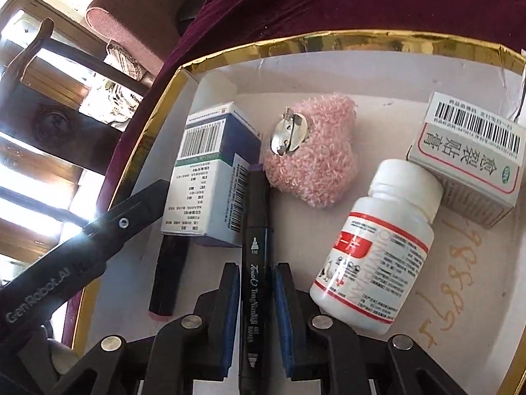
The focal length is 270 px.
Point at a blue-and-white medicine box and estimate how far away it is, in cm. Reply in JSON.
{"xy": [212, 173], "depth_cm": 13.0}
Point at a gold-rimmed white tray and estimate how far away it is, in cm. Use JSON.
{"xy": [353, 41], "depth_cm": 10.8}
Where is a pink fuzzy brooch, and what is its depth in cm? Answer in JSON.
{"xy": [311, 148], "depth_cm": 11.2}
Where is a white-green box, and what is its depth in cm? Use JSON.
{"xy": [469, 165], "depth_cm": 6.8}
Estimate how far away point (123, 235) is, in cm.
12.1
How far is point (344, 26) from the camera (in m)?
0.159
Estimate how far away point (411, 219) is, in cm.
7.9
